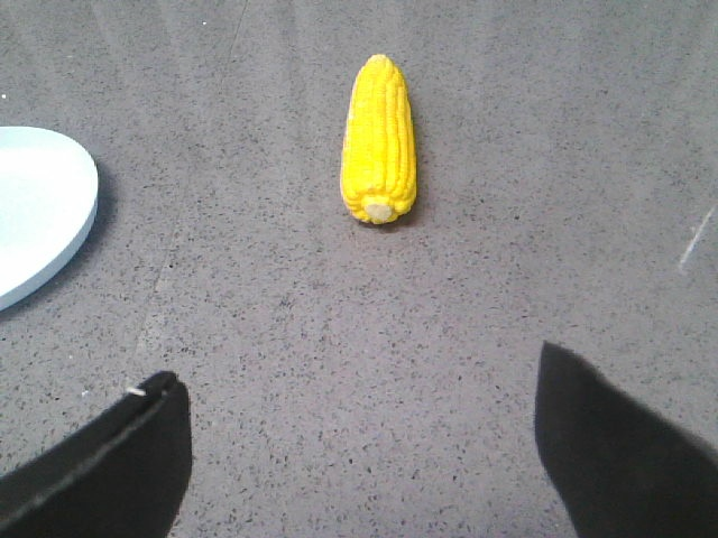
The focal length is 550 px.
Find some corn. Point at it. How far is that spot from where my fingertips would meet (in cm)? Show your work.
Where the fingertips would meet: at (369, 407), depth ≈ 11.7 cm
Corn: at (377, 156), depth ≈ 36.2 cm
Forward = object depth − fingertip depth = 36.2 − 11.7 = 24.5 cm
Right of the fingertips ≈ 1.2 cm
Down from the fingertips ≈ -9.7 cm
Total distance = √(forward² + right² + down²) = √(24.5² + 1.2² + (-9.7)²) = 26.4 cm
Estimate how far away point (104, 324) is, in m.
0.33
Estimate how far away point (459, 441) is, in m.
0.28
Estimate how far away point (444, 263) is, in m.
0.35
